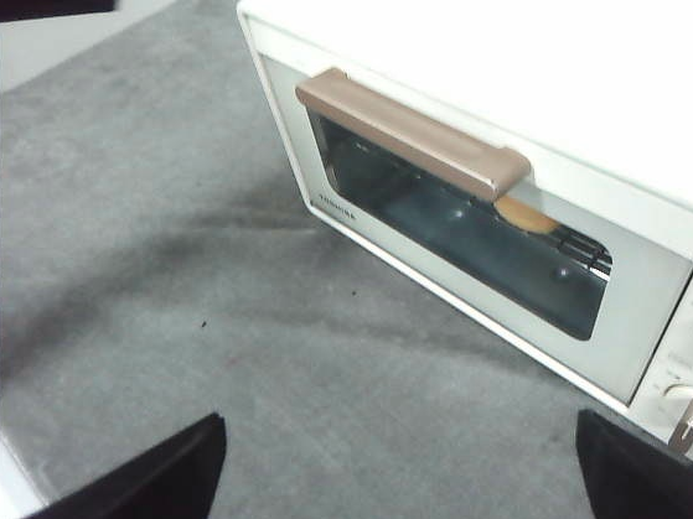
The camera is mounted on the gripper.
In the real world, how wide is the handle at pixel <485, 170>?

2.4 centimeters

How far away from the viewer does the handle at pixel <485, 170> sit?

24.6 centimeters

